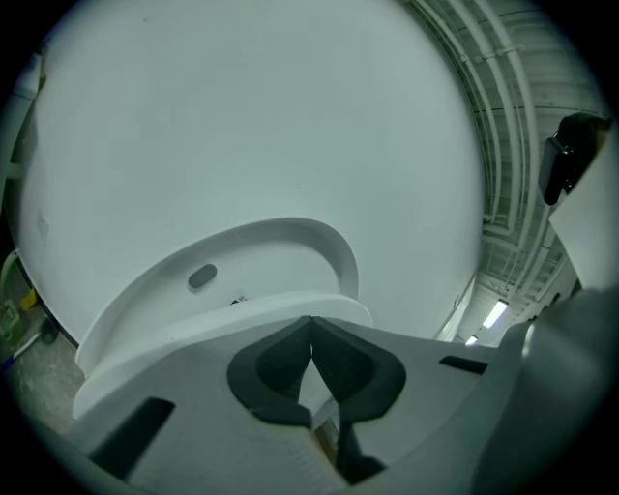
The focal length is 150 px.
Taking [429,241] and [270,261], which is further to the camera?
[429,241]

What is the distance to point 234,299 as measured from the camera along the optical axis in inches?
7.54

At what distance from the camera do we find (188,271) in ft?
0.488

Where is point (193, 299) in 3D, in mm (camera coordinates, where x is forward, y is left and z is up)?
(159, 155, -72)

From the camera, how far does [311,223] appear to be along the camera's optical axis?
21.6 cm

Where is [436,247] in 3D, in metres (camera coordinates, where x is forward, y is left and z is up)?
(0.533, -0.566, -0.011)

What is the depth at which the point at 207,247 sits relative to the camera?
0.153 meters

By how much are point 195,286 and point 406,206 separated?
1.653 feet

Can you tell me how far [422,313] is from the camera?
0.672m

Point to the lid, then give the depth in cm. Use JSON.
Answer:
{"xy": [262, 247], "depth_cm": 20.2}

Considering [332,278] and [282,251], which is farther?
[332,278]

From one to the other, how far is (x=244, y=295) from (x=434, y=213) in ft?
2.178

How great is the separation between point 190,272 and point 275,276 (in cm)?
12.0

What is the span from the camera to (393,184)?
0.325m

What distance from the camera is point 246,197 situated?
0.196m

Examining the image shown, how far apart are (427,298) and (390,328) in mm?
306

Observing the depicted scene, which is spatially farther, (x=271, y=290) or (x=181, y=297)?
(x=271, y=290)

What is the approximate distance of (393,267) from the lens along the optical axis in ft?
1.364
